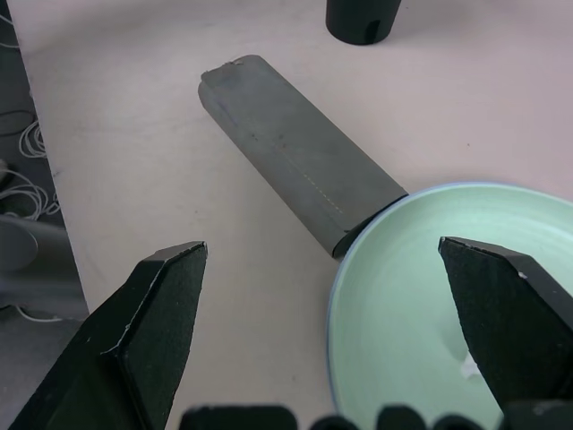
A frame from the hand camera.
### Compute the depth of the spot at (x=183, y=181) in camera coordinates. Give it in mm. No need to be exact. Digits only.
205

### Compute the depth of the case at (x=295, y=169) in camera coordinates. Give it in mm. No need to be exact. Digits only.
183

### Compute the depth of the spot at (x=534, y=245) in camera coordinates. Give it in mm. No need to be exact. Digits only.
178

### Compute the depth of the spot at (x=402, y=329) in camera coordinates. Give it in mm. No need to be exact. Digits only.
156

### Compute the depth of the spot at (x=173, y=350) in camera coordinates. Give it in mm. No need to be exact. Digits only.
74

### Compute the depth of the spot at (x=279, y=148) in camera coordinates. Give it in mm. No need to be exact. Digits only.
190

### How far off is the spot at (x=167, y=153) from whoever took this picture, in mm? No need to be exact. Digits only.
215

